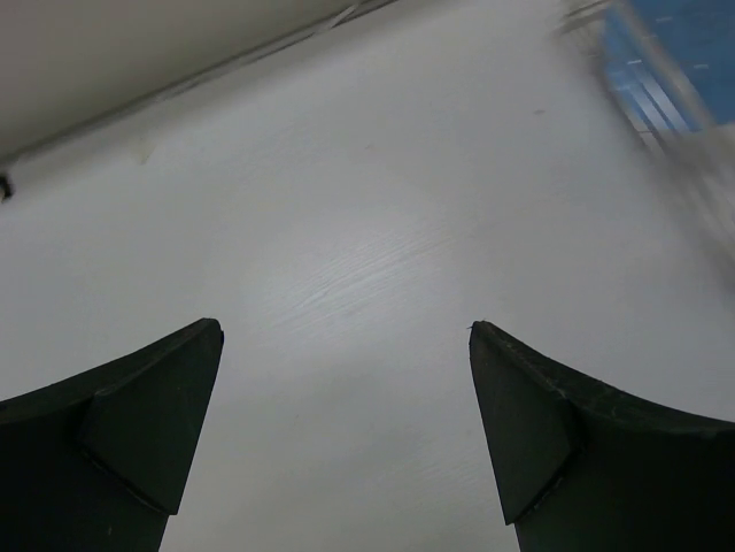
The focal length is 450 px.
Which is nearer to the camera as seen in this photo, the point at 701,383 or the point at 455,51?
the point at 701,383

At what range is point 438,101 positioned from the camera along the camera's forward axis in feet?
1.717

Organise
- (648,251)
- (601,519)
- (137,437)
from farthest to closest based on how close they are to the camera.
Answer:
(648,251)
(137,437)
(601,519)

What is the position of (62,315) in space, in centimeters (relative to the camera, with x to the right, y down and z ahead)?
(-31.5, 3.7, 47.4)

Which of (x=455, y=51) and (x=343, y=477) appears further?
(x=455, y=51)

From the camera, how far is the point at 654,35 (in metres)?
0.471

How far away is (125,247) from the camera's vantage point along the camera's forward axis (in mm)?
489

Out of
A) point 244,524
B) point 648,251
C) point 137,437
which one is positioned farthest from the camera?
point 648,251

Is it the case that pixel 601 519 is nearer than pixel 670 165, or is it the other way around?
pixel 601 519

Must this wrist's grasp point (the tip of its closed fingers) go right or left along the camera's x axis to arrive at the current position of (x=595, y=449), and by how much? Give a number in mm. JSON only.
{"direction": "right", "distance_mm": 41}

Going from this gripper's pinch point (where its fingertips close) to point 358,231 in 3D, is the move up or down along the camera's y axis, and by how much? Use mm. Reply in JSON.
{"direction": "up", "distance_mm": 69}

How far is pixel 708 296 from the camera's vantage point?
1.544 ft

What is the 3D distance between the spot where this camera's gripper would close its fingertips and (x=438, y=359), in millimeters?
329

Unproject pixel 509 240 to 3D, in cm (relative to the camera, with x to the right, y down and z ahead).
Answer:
(16.3, -4.3, 48.6)

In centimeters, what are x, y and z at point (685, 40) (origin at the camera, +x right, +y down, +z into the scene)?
(33.0, -24.2, 45.1)

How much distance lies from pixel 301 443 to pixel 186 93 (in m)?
0.418

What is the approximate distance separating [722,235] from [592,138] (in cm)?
17.3

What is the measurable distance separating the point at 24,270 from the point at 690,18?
736 millimetres

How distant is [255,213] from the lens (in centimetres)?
49.6

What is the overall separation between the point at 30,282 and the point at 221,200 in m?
0.222

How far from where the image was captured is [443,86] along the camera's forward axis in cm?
52.8

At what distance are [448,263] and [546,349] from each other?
13.2 cm

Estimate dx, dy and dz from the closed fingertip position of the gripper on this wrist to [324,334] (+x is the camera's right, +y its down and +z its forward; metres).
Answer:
(-0.030, 0.039, 0.318)

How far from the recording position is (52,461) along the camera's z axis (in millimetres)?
71

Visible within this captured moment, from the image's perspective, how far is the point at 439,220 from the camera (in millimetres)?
492

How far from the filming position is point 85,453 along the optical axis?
8.0cm
